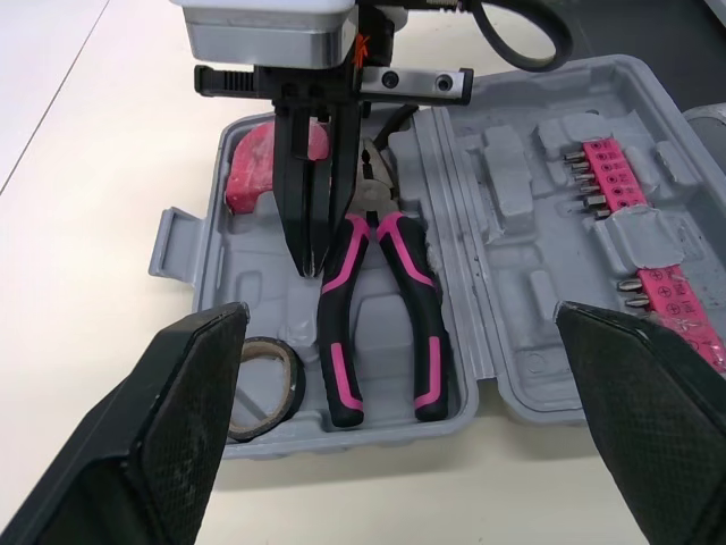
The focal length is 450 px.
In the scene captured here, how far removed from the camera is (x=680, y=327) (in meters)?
0.169

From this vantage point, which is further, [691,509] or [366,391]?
[366,391]

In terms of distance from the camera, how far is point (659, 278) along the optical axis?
7.10 inches

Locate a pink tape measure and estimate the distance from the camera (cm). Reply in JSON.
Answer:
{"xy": [255, 170], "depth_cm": 24.5}

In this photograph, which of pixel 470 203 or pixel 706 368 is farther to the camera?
pixel 470 203

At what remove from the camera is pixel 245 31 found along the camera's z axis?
103 millimetres

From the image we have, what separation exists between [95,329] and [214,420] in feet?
0.676

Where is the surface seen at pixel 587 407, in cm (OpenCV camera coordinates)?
(4.5, 2.6, 8.9)

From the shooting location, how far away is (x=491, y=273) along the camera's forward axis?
202mm

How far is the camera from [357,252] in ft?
0.676

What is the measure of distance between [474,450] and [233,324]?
0.126 meters

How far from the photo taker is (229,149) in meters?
0.264

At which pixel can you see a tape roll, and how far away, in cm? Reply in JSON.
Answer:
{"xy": [267, 385], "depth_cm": 19.4}

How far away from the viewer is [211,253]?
0.225 m

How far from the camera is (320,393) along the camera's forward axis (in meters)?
0.191

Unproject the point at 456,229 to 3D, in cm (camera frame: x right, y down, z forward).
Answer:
(4.3, -2.2, 21.2)

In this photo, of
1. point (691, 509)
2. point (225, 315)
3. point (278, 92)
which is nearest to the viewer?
point (691, 509)

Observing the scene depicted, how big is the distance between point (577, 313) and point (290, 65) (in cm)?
8.7

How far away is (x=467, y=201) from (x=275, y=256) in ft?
0.333
